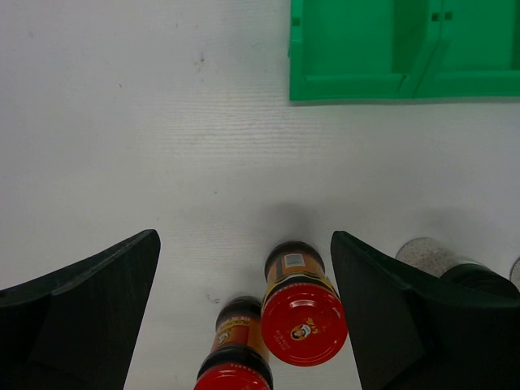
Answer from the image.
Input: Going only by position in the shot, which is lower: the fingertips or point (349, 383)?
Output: point (349, 383)
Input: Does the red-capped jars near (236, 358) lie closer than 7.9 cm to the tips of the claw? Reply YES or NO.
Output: NO
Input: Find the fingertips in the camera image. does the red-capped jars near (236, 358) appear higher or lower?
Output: lower
